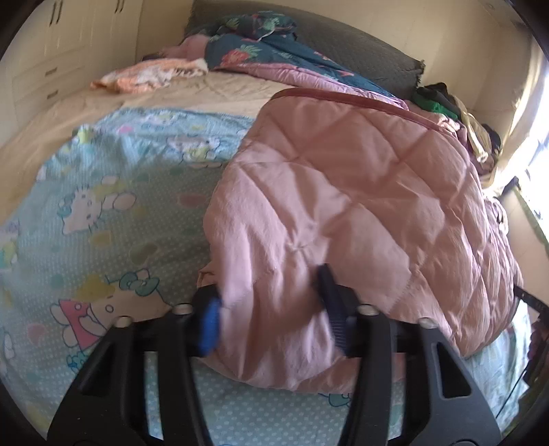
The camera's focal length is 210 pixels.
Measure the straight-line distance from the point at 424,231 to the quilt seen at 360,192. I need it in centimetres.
6.0 cm.

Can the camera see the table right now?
No.

